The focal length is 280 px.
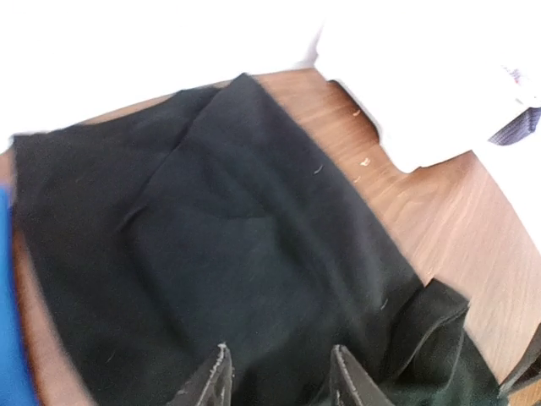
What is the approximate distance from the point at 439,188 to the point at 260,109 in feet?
0.846

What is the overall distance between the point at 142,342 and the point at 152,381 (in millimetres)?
23

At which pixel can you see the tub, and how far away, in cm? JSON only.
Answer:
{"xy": [406, 85], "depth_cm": 26.2}

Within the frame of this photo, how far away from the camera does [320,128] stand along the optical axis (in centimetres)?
30.1

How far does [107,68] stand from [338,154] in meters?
0.247

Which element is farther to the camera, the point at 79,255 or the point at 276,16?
the point at 276,16

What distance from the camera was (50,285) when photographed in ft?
0.430

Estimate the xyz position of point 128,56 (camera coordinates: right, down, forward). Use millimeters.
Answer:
(-140, -145, 214)

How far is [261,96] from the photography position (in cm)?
25.6

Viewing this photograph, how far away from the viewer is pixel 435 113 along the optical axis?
247 millimetres

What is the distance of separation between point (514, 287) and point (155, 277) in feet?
1.502

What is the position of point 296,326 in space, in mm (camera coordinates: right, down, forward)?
(12, 74, 173)

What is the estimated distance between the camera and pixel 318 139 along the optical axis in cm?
29.0

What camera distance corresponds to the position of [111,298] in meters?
0.145

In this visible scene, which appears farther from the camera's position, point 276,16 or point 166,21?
point 276,16

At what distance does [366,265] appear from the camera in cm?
20.2

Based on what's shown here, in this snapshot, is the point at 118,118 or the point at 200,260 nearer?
the point at 200,260

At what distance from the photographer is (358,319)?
183 mm
